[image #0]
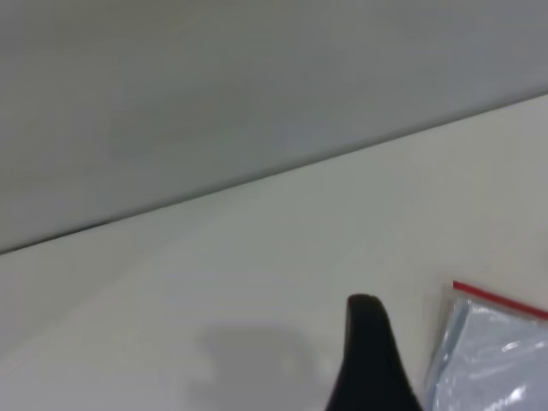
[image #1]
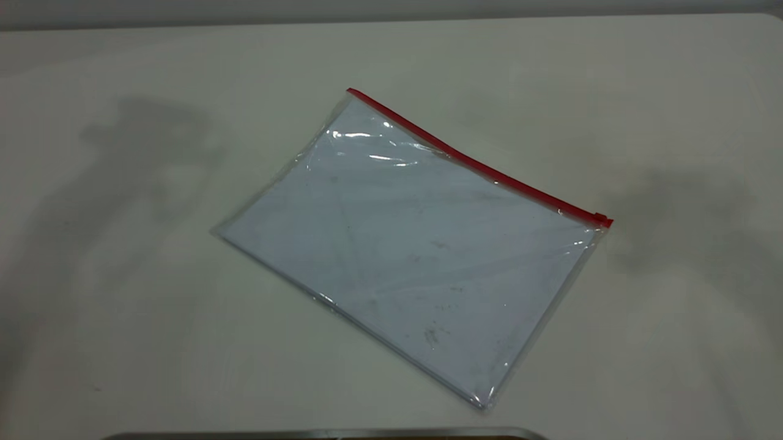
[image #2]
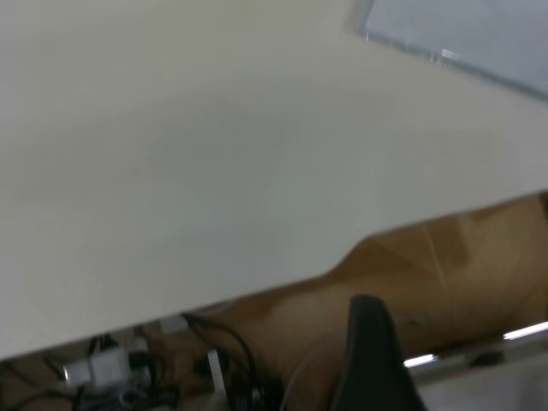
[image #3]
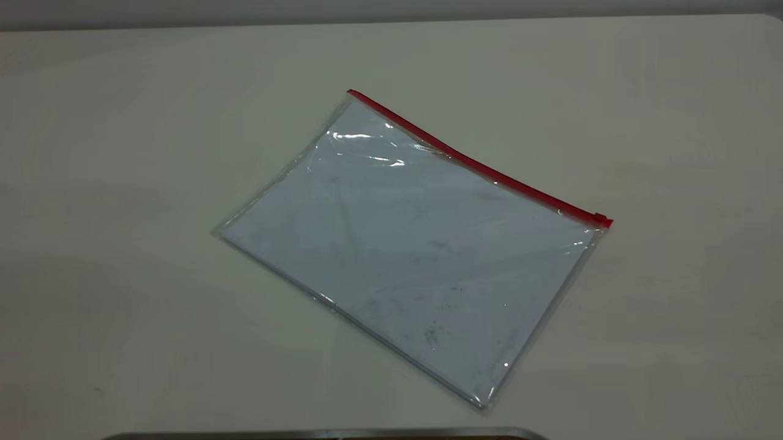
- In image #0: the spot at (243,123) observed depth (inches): 22
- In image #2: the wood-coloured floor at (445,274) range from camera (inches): 49
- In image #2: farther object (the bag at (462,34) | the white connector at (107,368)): white connector
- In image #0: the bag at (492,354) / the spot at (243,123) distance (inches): 15
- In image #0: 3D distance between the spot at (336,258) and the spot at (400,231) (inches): 3
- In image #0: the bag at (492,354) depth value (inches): 23
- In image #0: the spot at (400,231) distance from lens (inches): 25
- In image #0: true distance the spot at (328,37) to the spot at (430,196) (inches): 11
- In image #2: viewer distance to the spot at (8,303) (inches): 17
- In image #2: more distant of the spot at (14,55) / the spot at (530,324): spot at (530,324)
